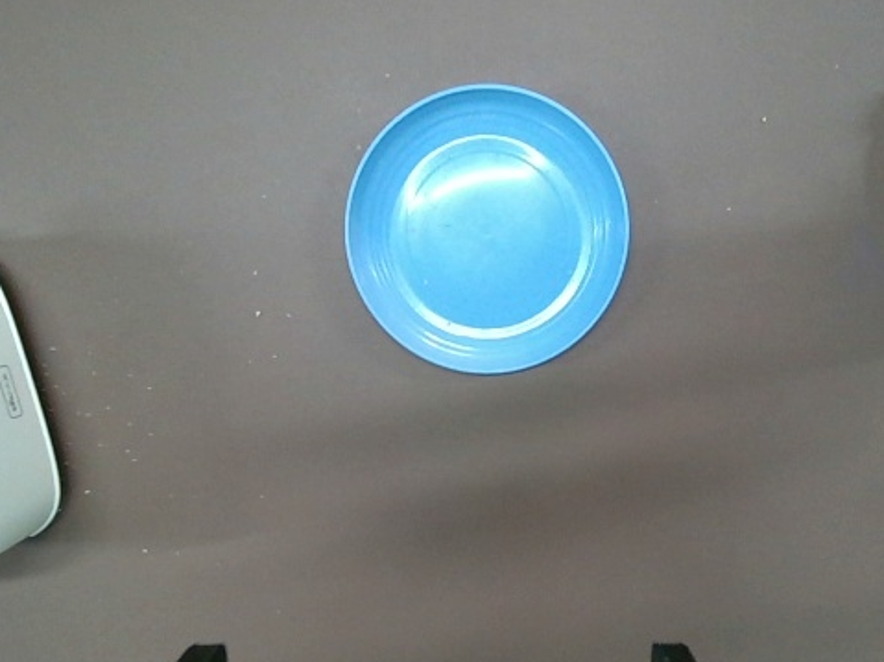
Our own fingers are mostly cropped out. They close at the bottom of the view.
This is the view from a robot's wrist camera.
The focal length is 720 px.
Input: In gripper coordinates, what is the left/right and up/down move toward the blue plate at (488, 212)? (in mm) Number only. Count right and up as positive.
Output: [10, 156]
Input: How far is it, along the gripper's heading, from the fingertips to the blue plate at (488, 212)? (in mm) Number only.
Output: 362
